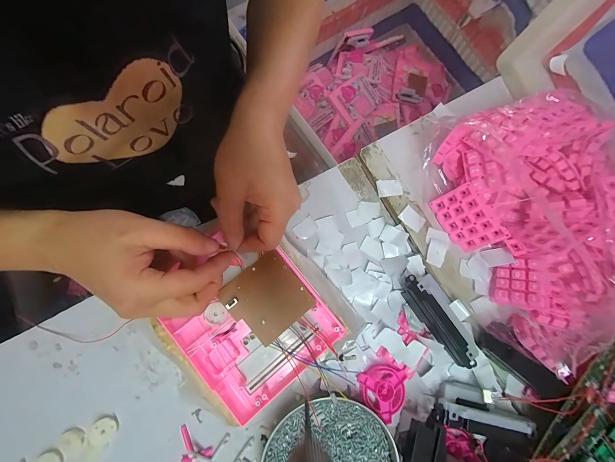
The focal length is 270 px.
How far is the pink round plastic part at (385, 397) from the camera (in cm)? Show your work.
Edge pixels: (385, 363), (385, 423)
Physical size ≈ 6.6 cm
Apparent size = 423 - 363 = 60 px
Depth = focal length · physical size / apparent size = 270 · 6.6 / 60 = 29.7 cm
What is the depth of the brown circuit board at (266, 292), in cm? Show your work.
Edge pixels: (233, 318), (292, 268)
Physical size ≈ 7.9 cm
Apparent size = √((292 - 233)² + (318 - 268)²) = 77 px
Depth = focal length · physical size / apparent size = 270 · 7.9 / 77 = 27.7 cm
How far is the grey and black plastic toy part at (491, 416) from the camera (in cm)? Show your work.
Edge pixels: (437, 400), (536, 432)
Physical size ≈ 10.9 cm
Apparent size = √((536 - 437)² + (432 - 400)²) = 104 px
Depth = focal length · physical size / apparent size = 270 · 10.9 / 104 = 28.3 cm
